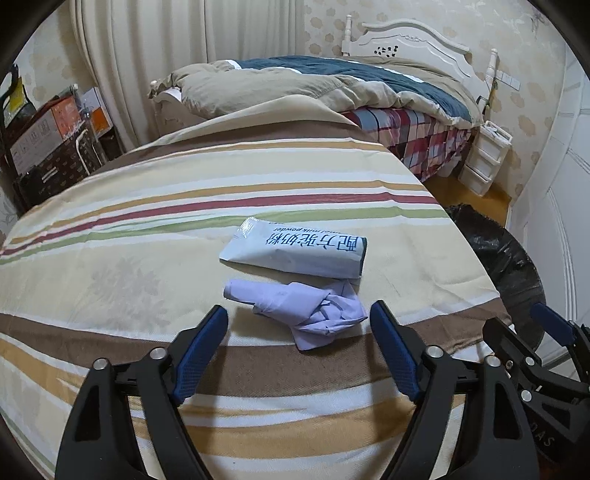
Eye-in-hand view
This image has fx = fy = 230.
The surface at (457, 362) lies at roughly 6.5 cm from the camera.
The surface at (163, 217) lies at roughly 17.8 cm from the camera.
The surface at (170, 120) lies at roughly 97.8 cm from the camera.
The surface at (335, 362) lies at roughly 11.0 cm from the camera.
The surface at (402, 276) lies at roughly 14.5 cm from the camera.
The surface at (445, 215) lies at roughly 18.9 cm from the camera.
